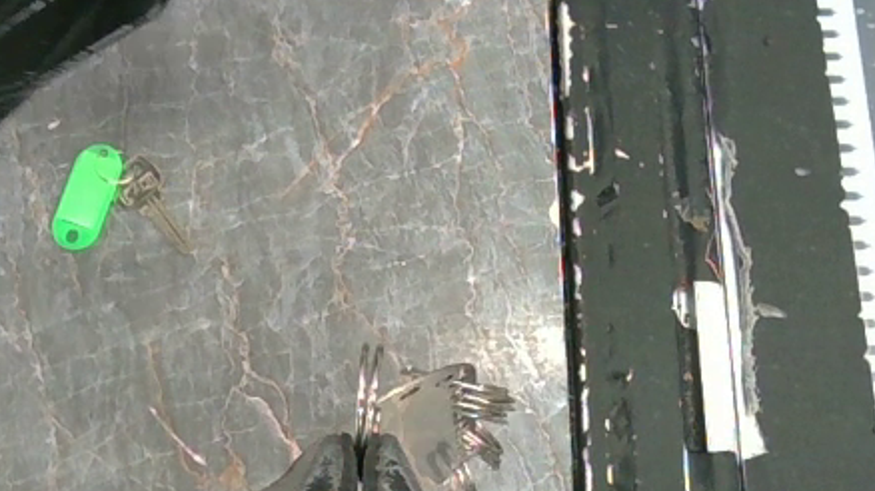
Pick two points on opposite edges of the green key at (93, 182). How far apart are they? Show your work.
True span ≈ 4.9 cm
Endpoints: (67, 249), (108, 147)
Span in the image = √((108 − 67)² + (249 − 147)²) = 110 px
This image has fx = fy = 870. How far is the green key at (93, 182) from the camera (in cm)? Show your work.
Distance from the camera = focal length × true span ÷ span in the image = 870 × 4.9 ÷ 110 = 38.8 cm
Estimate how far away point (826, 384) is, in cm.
33.9
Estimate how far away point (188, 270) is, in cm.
37.0
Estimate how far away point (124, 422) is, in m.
0.356
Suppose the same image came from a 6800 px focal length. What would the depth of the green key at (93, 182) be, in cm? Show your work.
Distance from the camera = focal length × true span ÷ span in the image = 6800 × 4.9 ÷ 110 = 302.9 cm
